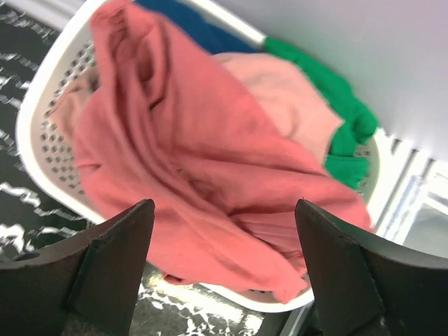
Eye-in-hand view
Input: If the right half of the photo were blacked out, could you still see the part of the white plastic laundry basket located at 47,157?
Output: yes
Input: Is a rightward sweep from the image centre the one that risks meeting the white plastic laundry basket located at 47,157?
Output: no
